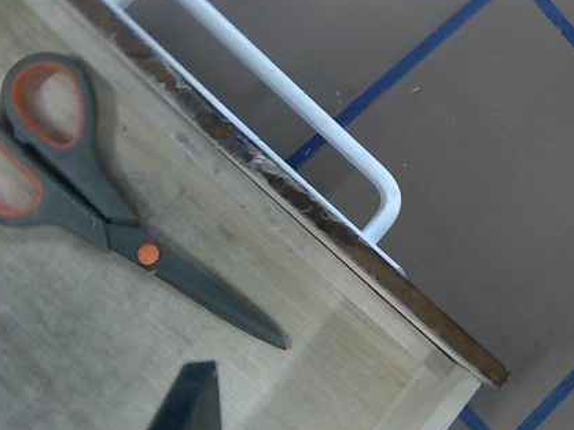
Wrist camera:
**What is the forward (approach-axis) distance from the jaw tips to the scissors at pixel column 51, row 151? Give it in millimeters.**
It's 140 millimeters.

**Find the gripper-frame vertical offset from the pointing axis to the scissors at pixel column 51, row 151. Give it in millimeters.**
It's 38 millimeters up in the gripper's frame.

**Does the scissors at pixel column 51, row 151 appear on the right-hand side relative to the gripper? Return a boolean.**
False

